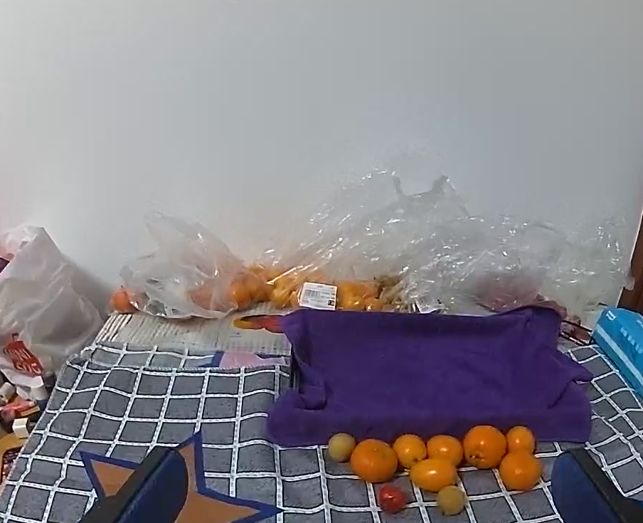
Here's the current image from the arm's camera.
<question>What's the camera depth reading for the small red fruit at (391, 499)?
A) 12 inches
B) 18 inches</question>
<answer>A)</answer>
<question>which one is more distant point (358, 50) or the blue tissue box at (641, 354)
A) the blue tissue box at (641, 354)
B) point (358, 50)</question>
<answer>B)</answer>
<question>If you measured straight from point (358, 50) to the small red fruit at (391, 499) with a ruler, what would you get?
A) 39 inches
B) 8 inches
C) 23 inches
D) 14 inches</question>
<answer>C)</answer>
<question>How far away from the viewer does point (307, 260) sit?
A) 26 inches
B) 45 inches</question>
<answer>A)</answer>
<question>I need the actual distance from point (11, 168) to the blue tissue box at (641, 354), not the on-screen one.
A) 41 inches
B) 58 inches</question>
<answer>A)</answer>
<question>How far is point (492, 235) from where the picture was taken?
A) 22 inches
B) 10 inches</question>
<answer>A)</answer>
